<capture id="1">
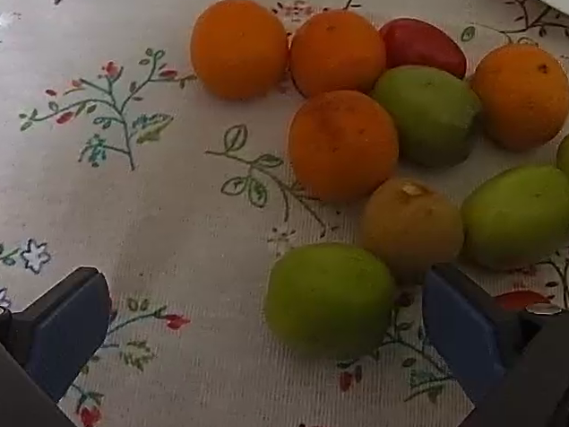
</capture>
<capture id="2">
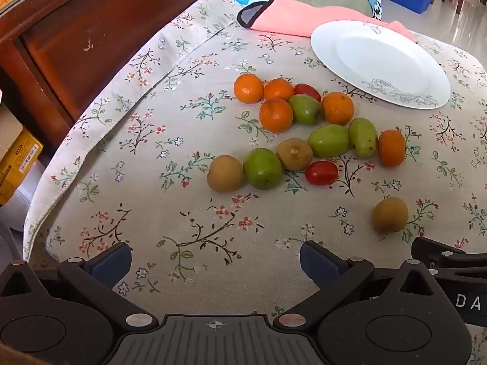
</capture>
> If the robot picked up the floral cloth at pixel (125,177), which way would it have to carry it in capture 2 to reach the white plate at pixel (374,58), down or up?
up
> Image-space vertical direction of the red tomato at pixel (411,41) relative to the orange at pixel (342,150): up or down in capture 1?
up
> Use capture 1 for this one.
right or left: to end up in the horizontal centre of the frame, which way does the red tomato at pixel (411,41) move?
left
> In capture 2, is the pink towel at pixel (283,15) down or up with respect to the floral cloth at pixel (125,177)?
up
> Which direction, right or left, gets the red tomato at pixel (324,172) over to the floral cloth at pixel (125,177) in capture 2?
left
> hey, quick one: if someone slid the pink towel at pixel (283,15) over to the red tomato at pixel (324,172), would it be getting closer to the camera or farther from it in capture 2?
closer
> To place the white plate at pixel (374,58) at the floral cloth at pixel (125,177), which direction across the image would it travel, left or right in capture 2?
left
